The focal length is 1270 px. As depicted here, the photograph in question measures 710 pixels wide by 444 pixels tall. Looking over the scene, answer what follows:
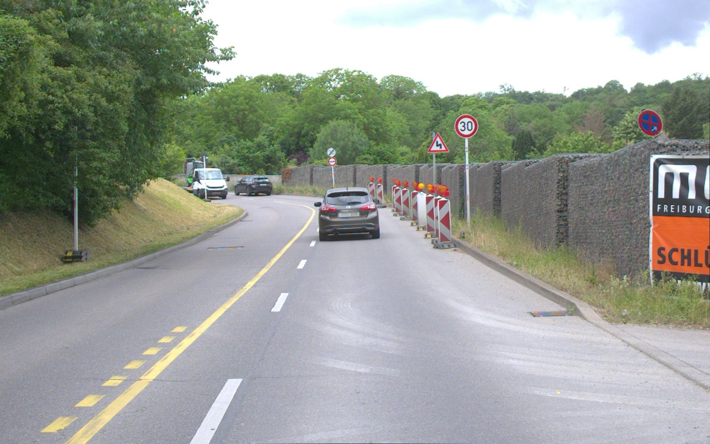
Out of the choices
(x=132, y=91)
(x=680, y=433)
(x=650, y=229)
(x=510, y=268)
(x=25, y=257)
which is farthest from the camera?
(x=132, y=91)

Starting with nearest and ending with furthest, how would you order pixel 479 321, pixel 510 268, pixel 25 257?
pixel 479 321, pixel 510 268, pixel 25 257

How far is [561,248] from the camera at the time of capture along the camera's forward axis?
2152cm

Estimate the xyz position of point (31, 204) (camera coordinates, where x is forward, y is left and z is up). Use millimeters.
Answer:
(27581, 6985, 276)

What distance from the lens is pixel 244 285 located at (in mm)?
21539

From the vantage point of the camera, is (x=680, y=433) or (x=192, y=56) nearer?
(x=680, y=433)

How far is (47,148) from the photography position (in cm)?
2718

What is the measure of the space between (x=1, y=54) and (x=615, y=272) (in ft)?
34.1

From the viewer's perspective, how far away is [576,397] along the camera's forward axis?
9.54 metres

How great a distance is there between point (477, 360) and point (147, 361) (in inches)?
121

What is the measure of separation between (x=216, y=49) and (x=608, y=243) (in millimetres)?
16119

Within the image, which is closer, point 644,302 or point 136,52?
point 644,302

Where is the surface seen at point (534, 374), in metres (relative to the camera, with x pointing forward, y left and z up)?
(10.81, -1.56, -1.33)

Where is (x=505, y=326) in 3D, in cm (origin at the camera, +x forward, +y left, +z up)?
(1444, -174, -123)

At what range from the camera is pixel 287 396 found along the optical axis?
9.68 meters

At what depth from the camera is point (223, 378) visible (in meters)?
10.6

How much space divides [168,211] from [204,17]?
18.3m

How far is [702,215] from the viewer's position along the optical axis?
15068mm

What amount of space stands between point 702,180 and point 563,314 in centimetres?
231

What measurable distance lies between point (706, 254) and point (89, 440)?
9232mm

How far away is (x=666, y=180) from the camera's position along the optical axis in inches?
608

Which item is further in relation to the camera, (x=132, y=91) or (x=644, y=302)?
(x=132, y=91)

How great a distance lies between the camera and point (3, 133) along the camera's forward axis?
2221cm
